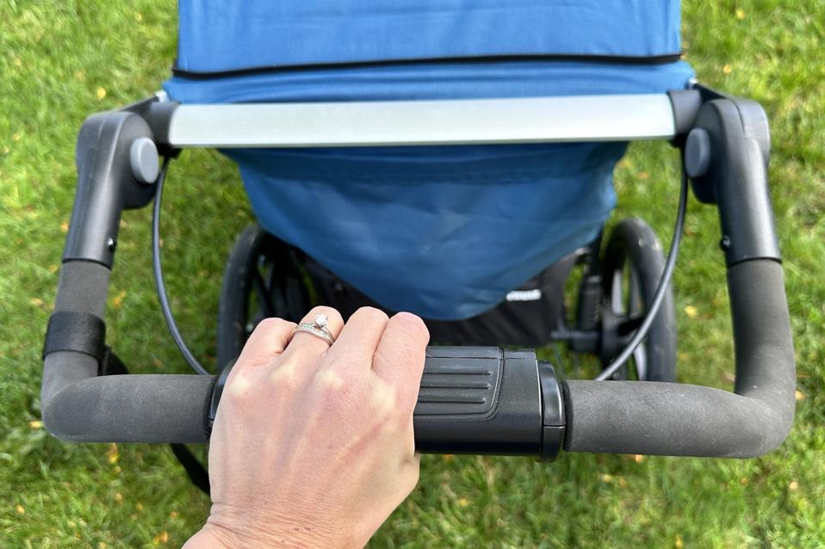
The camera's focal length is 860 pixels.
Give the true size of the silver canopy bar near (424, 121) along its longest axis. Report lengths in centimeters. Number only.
37.7
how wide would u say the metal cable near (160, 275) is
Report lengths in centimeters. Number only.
0.6
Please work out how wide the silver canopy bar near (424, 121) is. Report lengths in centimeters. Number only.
3.1
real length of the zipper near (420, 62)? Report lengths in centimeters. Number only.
39.7
